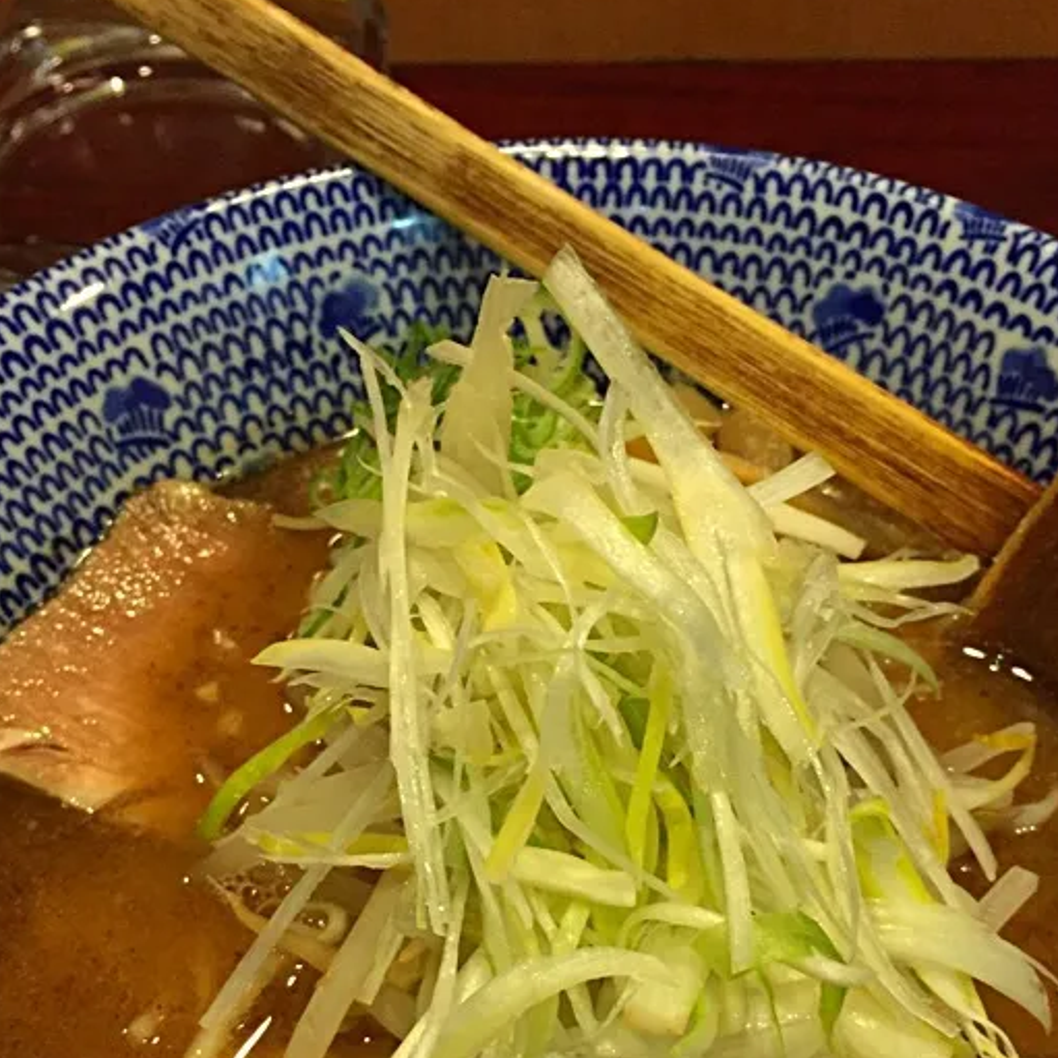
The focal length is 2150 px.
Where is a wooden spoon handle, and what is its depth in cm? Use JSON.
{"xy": [557, 222], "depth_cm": 26.8}
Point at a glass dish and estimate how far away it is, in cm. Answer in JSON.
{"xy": [69, 131], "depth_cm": 34.5}
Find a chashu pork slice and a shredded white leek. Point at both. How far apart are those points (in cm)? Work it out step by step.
Chashu pork slice: pixel (137, 663), depth ~ 27.1 cm
Shredded white leek: pixel (622, 833), depth ~ 21.9 cm
Gap across the image ~ 6.3 cm
Depth gap = 27.1 - 21.9 = 5.2 cm
Straight-line distance = sqrt(gap across the image**2 + depth gap**2) = sqrt(6.3**2 + 5.2**2) = 8.2 cm
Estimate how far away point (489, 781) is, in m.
0.223
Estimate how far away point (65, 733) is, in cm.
26.0
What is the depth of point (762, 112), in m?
0.360
